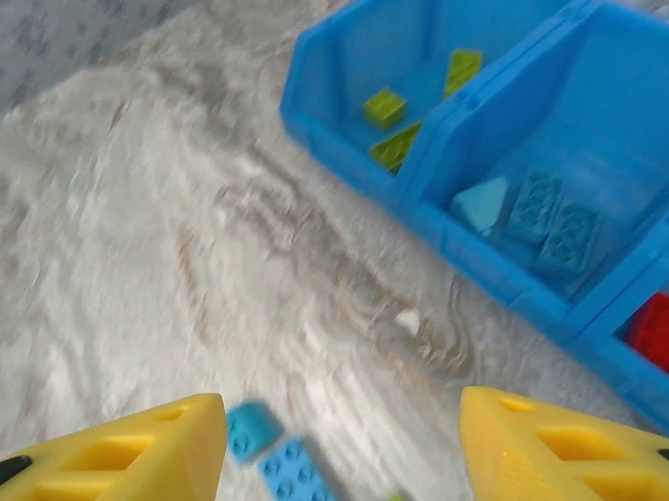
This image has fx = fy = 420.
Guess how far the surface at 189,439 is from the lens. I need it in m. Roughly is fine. The range from the camera to the surface at 189,439 is 0.07 meters.
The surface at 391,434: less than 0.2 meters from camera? No
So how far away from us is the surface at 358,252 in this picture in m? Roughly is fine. From where the picture was taken, the surface at 358,252 is about 0.37 meters away.
